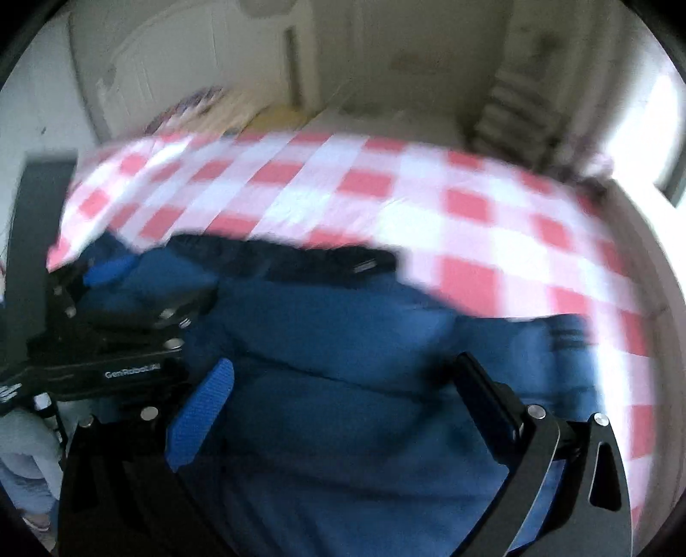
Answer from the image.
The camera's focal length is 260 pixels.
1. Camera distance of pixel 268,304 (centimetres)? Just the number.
14.0
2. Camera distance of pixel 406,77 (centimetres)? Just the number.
71.4
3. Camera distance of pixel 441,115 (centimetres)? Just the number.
79.2
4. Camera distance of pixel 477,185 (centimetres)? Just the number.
28.0
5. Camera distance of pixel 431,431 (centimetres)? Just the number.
9.6
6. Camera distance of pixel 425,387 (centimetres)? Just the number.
10.9
